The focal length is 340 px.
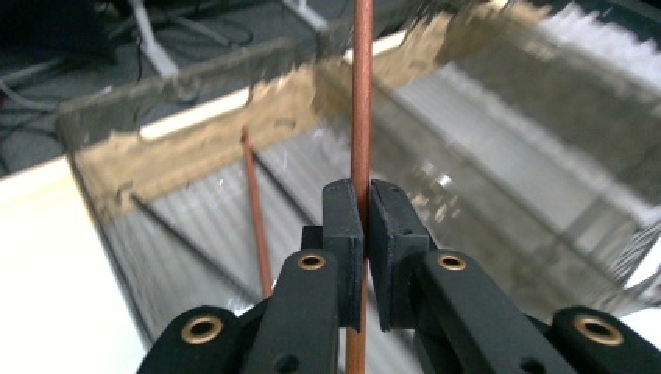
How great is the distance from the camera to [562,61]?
0.29m

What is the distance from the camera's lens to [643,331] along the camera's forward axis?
22.3 cm

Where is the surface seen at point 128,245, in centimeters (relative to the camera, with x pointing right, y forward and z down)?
(-12.6, 21.0, 3.7)

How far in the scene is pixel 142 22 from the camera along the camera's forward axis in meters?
1.25

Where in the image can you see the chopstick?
(359, 94)

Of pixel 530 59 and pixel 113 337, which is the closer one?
pixel 113 337

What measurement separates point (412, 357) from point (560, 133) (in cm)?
24.1

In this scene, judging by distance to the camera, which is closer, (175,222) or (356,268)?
(356,268)

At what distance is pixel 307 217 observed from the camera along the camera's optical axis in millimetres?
244

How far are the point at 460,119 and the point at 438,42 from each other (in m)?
0.09

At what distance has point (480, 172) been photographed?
189mm

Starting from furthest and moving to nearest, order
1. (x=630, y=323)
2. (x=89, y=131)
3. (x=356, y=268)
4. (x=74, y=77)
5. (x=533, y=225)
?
(x=74, y=77) → (x=630, y=323) → (x=89, y=131) → (x=533, y=225) → (x=356, y=268)

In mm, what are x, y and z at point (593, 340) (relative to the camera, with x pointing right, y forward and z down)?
(42, 53, 24)

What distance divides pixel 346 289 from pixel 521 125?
12.38 inches

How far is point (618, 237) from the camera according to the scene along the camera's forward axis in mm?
263

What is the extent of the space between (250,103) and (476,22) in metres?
0.23

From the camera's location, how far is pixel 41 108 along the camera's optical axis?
3.782ft

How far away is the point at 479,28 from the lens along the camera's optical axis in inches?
12.33
